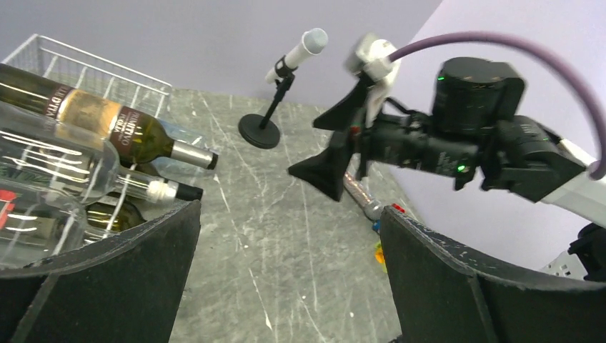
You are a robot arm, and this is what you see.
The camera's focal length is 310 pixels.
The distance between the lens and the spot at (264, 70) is 84.6 cm.
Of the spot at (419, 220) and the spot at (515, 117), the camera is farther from the spot at (419, 220).
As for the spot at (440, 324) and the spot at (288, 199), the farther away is the spot at (288, 199).
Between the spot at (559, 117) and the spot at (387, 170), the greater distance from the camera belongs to the spot at (387, 170).
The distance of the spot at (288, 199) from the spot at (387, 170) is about 44.6 cm.
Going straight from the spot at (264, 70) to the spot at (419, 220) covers 63.3 cm.
